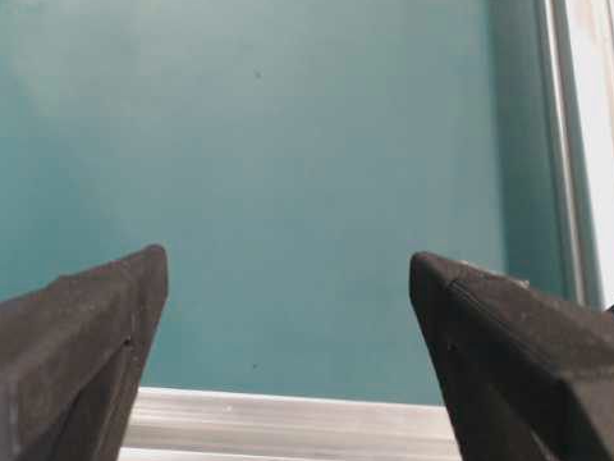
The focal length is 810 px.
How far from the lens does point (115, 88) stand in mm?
327

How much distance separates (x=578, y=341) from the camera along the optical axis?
0.10 m

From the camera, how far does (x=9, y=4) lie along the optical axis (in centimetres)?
33.9

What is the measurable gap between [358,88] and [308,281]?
8.9cm

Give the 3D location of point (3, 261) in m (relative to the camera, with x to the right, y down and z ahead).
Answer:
(-0.110, 0.011, 0.291)

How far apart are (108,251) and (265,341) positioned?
0.07m

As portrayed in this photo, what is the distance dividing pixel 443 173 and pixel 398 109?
0.110 feet

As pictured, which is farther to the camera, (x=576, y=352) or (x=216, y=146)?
(x=216, y=146)

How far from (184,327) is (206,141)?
0.08 m

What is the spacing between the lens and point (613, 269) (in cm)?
28.8

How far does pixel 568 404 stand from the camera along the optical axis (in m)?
0.09

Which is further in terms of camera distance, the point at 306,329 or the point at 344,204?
the point at 344,204

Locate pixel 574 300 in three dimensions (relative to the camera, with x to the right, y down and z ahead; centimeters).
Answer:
(9.8, 2.5, 30.1)

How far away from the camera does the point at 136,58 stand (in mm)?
335

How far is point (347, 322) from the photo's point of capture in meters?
0.29

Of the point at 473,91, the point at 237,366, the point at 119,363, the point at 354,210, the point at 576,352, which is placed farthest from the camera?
the point at 473,91

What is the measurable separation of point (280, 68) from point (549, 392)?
26.1cm

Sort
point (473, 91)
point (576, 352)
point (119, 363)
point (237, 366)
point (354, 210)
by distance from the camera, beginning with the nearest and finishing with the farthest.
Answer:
point (576, 352), point (119, 363), point (237, 366), point (354, 210), point (473, 91)

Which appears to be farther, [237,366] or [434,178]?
[434,178]

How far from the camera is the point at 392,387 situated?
0.29 m

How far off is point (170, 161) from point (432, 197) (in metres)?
0.10

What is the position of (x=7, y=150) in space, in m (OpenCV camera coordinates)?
(-0.116, -0.031, 0.310)

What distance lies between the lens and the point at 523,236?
1.041 feet
